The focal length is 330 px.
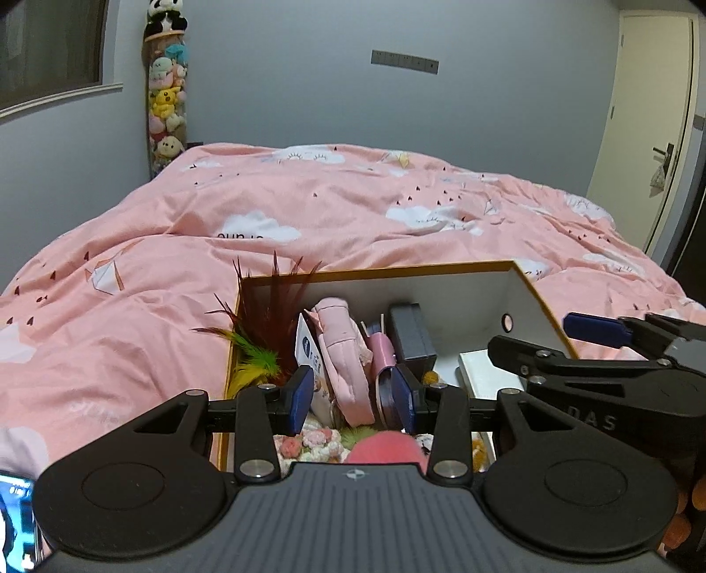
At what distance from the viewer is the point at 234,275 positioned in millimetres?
453

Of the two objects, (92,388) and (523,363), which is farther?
(92,388)

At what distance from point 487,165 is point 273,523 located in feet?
8.089

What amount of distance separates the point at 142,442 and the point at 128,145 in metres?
2.175

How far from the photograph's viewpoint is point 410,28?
1559 millimetres

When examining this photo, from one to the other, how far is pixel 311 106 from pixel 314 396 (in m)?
2.050

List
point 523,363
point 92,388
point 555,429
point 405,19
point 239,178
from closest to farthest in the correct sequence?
point 555,429, point 523,363, point 92,388, point 239,178, point 405,19

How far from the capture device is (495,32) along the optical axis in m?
1.538

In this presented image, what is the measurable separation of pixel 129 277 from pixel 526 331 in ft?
1.658

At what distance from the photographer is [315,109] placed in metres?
1.864

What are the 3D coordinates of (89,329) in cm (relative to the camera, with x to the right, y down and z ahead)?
(-29.1, 3.9, 27.2)

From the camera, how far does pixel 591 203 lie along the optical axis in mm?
1019

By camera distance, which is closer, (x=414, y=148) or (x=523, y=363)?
(x=523, y=363)

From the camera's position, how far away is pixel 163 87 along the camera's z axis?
146.8 centimetres

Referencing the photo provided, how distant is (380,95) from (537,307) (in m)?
1.994

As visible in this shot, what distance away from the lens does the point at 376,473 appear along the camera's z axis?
6.1 centimetres

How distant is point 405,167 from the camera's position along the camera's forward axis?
114.7 centimetres

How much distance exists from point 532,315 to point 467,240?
34.6 centimetres

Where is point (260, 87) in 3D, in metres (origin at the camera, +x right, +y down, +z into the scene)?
(-0.603, -1.321, 1.738)

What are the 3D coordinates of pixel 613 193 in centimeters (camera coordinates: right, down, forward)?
(196.2, -76.8, 183.5)

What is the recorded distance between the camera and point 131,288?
0.359 m

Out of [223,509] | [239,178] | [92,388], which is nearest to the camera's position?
[223,509]

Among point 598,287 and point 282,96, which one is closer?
point 598,287
